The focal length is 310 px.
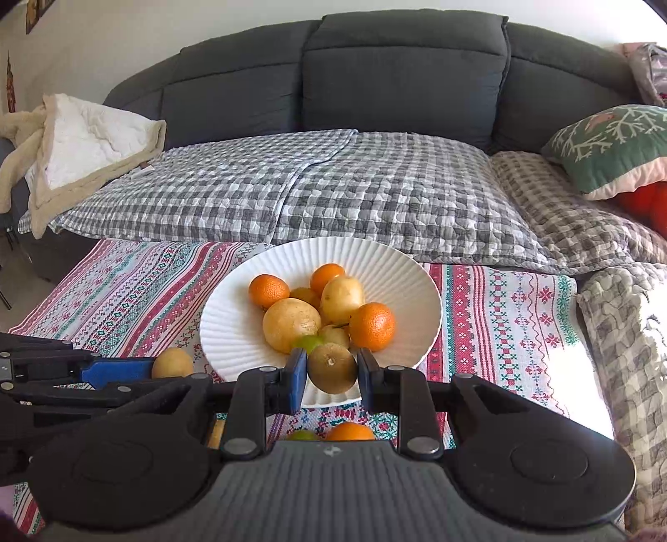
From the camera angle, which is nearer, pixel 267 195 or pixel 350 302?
pixel 350 302

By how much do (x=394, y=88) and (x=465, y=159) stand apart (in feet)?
0.978

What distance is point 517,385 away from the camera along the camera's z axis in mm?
213

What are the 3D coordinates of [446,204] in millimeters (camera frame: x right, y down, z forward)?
(147, -101, 368)

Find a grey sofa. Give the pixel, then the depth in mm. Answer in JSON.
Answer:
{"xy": [399, 84], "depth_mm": 671}

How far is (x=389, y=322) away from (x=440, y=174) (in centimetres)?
33.5

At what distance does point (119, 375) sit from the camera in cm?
14.7

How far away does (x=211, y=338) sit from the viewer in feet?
0.805

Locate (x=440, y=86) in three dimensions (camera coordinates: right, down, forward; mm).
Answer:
(277, -498, 638)

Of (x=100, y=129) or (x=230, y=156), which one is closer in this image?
(x=230, y=156)

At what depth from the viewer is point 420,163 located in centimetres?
52.4

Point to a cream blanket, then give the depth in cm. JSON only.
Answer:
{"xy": [84, 141], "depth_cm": 85.6}

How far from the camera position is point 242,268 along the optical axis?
12.59 inches

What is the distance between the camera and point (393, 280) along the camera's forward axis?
0.299 meters

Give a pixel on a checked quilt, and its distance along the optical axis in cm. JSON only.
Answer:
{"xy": [333, 187], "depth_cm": 42.7}

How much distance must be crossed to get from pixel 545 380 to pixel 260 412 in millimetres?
251

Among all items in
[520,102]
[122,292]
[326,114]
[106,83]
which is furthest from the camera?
[106,83]

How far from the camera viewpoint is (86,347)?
287mm

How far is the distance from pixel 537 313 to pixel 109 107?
63.86 inches

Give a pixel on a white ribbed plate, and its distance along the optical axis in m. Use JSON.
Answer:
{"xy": [399, 267], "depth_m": 0.303}

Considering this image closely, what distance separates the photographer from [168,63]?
36.01 inches
